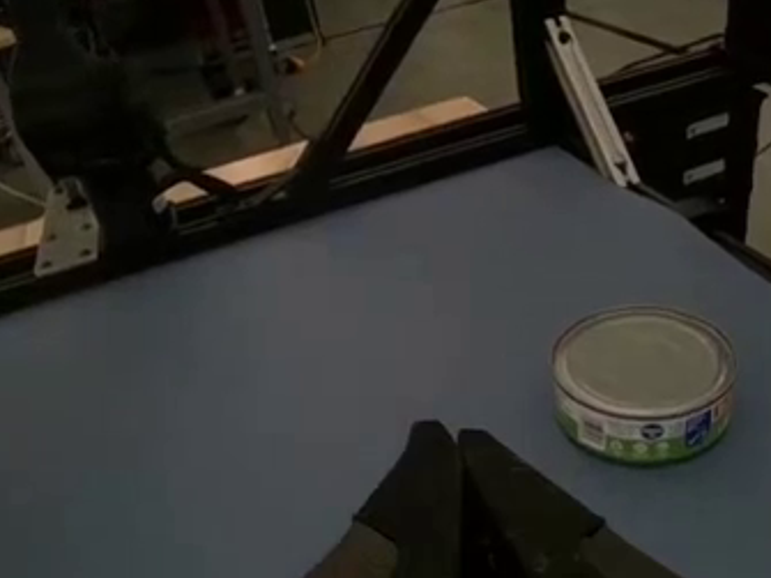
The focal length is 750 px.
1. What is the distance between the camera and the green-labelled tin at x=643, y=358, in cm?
about 35.6 centimetres
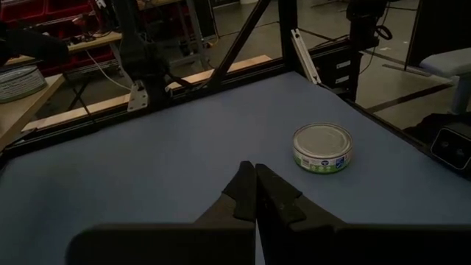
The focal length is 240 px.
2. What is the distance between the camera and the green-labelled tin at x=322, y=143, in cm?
about 34.6 centimetres
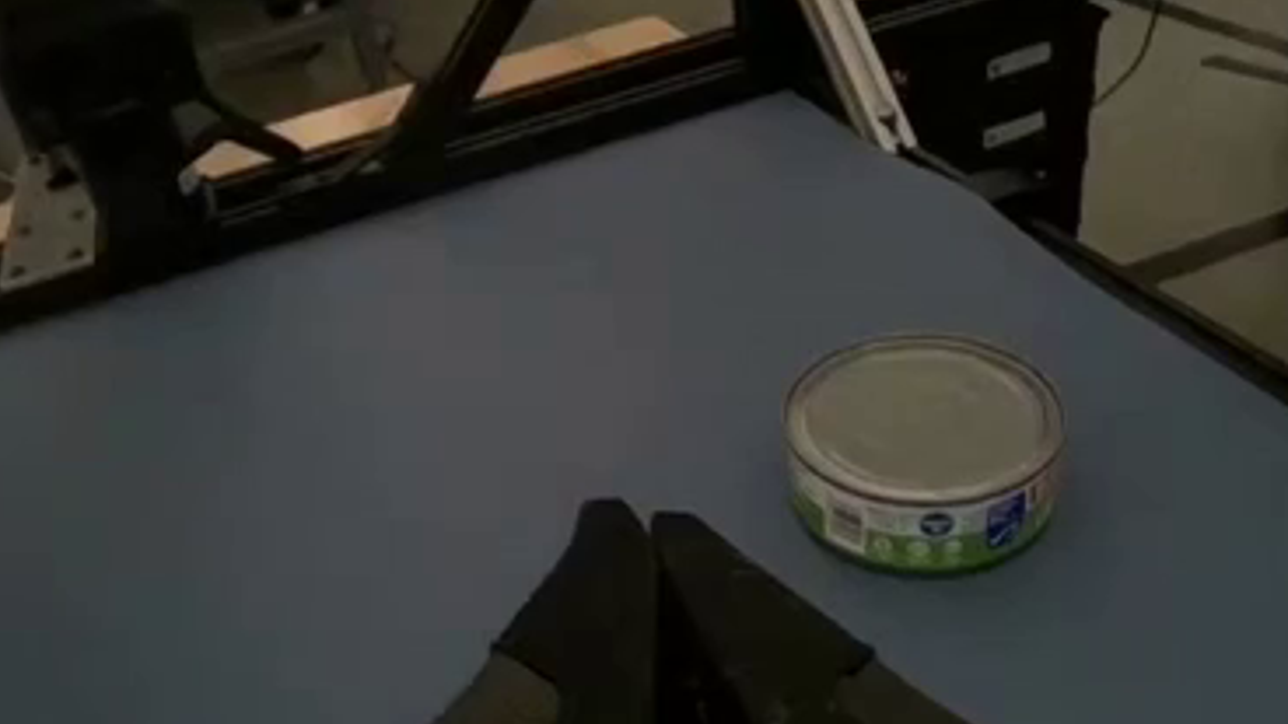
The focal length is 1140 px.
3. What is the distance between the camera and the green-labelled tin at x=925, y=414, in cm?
about 35.6 centimetres
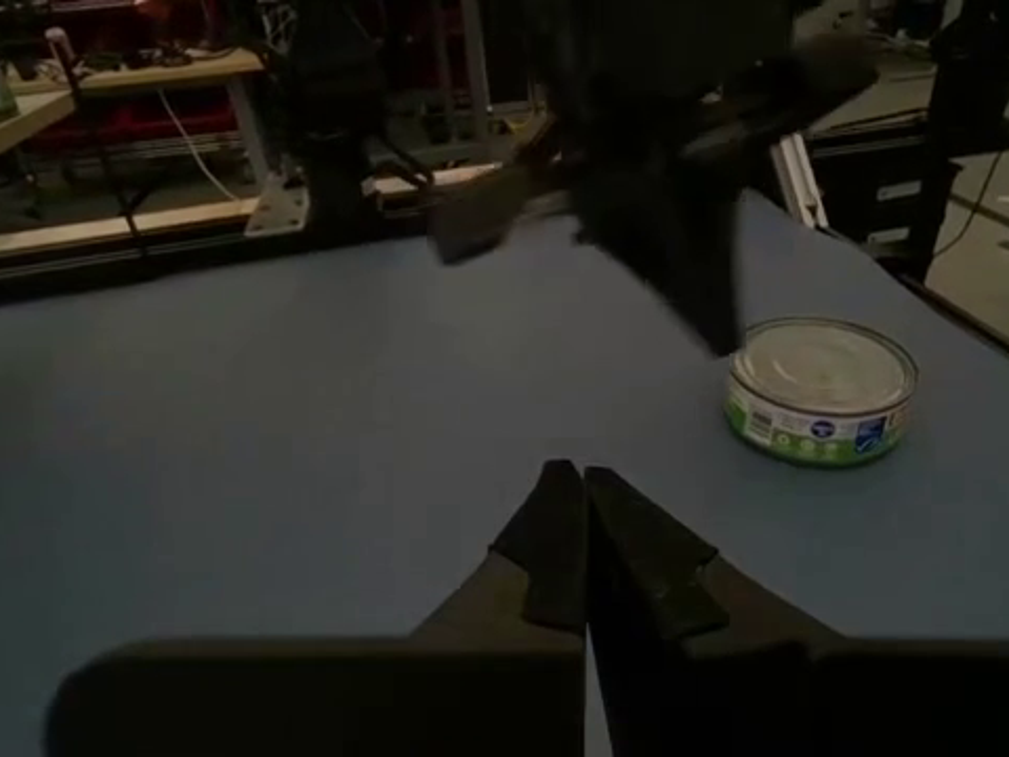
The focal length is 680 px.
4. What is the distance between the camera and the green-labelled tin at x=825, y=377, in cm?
about 31.1 centimetres
